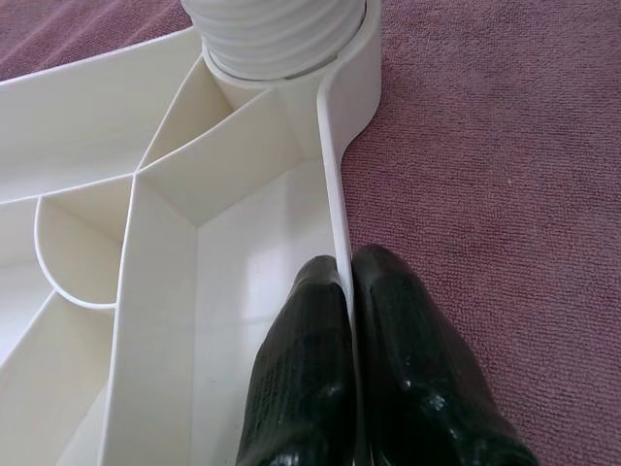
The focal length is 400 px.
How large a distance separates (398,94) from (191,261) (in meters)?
0.097

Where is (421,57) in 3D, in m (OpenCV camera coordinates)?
(0.042, -0.067, 0.151)

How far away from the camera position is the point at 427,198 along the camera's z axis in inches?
4.88

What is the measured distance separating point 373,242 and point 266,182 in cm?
5.0

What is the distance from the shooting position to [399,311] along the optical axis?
0.064 metres

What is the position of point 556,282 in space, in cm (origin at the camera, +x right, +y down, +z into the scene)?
(6.5, 1.4, 10.5)

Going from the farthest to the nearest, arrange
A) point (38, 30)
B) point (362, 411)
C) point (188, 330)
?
point (38, 30), point (188, 330), point (362, 411)

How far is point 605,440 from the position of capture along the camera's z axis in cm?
8.8

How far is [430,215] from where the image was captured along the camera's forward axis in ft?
0.397

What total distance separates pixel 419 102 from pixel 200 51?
8.6 centimetres

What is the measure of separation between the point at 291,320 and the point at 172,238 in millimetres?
81

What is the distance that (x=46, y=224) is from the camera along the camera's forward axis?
0.427ft

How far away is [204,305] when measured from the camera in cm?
13.3

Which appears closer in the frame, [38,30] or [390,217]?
[390,217]

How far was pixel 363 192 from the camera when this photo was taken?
13.0 cm

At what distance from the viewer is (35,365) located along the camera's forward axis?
0.368 ft

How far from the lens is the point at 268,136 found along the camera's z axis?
13.0 cm

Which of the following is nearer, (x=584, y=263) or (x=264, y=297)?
(x=584, y=263)

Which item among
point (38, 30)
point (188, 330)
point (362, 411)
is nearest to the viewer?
point (362, 411)

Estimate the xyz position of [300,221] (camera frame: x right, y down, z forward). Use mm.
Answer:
(-5, -3, 139)

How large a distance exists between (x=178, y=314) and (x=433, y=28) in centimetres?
14.3

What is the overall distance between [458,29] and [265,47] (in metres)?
0.088
